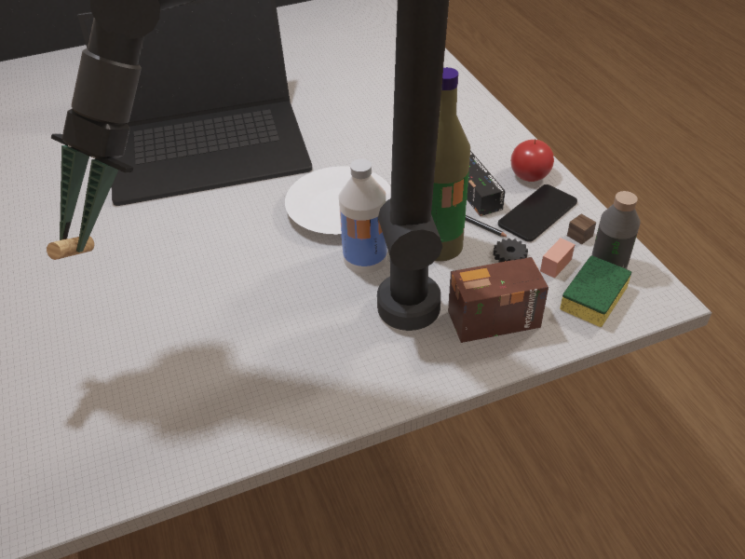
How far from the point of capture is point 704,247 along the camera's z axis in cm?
209.3

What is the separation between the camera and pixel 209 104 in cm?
144.5

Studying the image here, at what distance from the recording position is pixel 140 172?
4.330 ft

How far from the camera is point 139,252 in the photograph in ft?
3.889

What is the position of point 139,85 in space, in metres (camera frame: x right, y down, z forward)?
(-0.439, -0.365, 1.394)

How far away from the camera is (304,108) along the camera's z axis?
1480mm

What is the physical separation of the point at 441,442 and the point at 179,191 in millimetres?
806

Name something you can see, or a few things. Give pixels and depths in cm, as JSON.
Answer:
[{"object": "block", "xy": [557, 257], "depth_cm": 110.3}, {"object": "box", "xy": [496, 299], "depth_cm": 98.4}]

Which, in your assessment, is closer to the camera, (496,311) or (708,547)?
(496,311)

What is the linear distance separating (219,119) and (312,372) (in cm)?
65.0

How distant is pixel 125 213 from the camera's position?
1.257m

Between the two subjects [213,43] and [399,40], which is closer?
[399,40]

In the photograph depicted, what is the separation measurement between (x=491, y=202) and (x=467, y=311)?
11.38 inches

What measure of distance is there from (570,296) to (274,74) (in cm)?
74.9

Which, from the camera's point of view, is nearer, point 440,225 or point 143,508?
point 143,508

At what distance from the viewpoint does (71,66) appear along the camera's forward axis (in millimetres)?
1630

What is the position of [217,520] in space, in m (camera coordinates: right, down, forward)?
(-0.322, 0.501, 1.542)

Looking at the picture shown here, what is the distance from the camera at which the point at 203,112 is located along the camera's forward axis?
1.449m
